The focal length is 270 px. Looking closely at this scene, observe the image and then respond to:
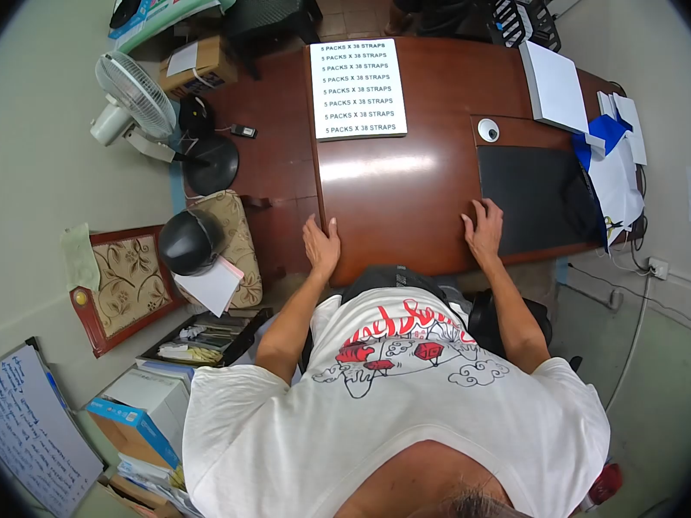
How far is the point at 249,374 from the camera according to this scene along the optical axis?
30.2 centimetres

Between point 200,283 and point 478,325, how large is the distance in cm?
114.8

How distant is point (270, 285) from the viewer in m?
1.44

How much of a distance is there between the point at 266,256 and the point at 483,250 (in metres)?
1.20

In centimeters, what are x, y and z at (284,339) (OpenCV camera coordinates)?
(-10.7, 14.2, 44.3)

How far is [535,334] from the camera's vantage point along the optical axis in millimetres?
392

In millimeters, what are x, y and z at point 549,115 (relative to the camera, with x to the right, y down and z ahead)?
(583, -402, 501)

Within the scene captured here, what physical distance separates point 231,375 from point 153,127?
2.606ft

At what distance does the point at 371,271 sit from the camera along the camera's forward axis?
56.2 cm

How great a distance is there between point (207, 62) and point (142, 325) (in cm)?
188.8

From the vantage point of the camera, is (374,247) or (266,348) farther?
(374,247)

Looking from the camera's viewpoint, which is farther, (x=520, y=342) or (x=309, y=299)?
(x=309, y=299)

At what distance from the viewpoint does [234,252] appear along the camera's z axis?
99.4 centimetres

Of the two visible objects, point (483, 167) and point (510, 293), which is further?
point (483, 167)

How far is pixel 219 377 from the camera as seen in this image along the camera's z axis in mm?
284

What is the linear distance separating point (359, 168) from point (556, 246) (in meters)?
0.67

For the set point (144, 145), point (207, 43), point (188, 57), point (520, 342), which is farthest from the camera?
point (207, 43)

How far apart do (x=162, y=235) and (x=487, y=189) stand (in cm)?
104.1

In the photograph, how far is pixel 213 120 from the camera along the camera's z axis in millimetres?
1275

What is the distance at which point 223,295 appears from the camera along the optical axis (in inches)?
39.77

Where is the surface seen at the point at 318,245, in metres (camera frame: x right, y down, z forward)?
(-0.063, -0.030, 0.611)

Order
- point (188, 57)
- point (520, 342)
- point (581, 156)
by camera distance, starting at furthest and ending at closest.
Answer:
1. point (188, 57)
2. point (581, 156)
3. point (520, 342)

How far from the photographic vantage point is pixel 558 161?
0.57 meters
